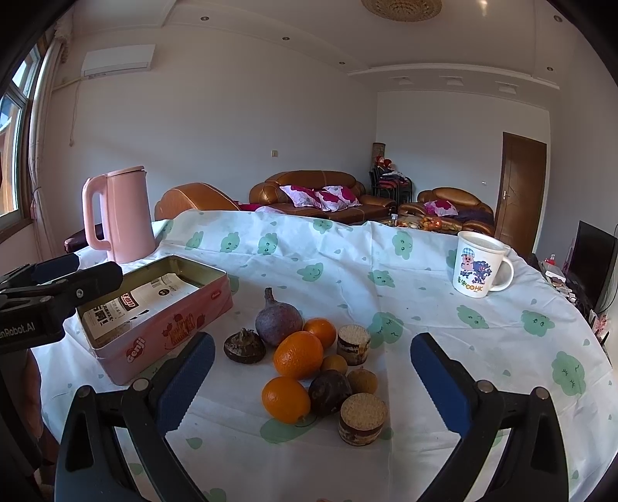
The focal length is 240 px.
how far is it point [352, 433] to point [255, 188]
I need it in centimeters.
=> Around 289.1 cm.
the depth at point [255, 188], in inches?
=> Around 107.3 in.
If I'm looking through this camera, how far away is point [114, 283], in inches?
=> Close to 4.3 in.
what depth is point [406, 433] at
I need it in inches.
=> It's roughly 5.6 in from the lens.
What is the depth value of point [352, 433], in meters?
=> 0.132 m.
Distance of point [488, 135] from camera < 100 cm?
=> no
